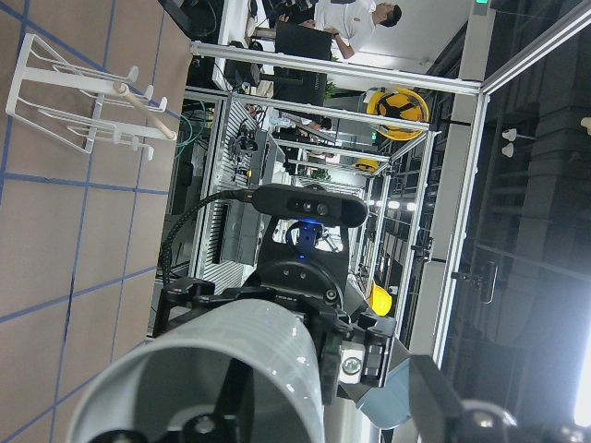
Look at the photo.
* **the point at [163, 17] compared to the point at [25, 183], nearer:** the point at [25, 183]
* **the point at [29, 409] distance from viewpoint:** 82.0 cm
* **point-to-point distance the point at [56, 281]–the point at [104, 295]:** 22.2 cm
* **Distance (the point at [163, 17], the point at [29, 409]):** 97.4 cm
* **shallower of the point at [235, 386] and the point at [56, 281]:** the point at [235, 386]
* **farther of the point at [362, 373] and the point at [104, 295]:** the point at [104, 295]
